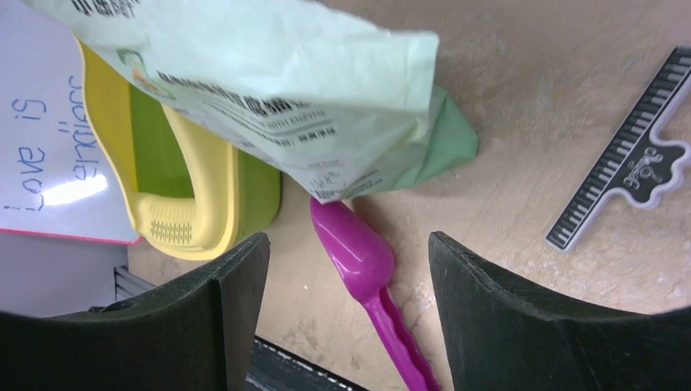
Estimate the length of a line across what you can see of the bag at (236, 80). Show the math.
True size: about 30.6 cm
Edge pixels: (80, 40), (476, 143)
Apparent size = sqrt((476 - 80)^2 + (143 - 40)^2) = 409 px
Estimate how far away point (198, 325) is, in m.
0.081
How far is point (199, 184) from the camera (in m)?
0.368
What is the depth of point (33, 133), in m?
0.603
